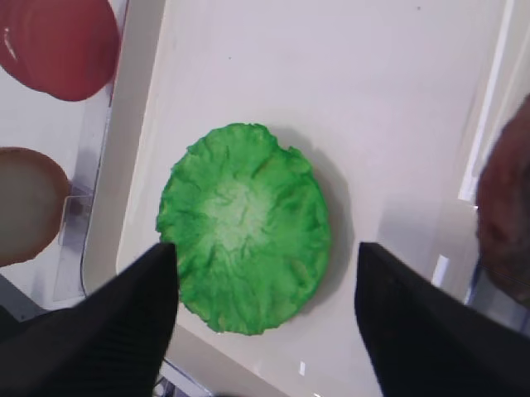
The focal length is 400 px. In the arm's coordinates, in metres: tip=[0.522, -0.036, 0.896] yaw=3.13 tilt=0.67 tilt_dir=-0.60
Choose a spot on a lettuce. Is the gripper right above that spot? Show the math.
Lettuce: pixel (244, 227)
Spot straight below the gripper: (377, 228)
Gap right in the image ≈ -0.065 m
Gap up in the image ≈ -0.002 m
Image right, in the arm's axes = (cos(yaw), sin(yaw)) = (cos(3.13), sin(3.13)) = (-1.000, 0.012)
Image up, in the arm's axes = (-sin(yaw), cos(yaw)) = (-0.012, -1.000)
Move = gap right × image right + gap up × image up = -0.065 × (-1.000, 0.012) + (-0.002) × (-0.012, -1.000) = (0.065, 0.001) m
New position = tip + move = (0.522, -0.036) + (0.065, 0.001) = (0.587, -0.035) m
Length of the move = √(0.065² + 0.001²) = 0.065 m
Lined up (within 0.02 m)? 0.065 ≥ 0.02, so no
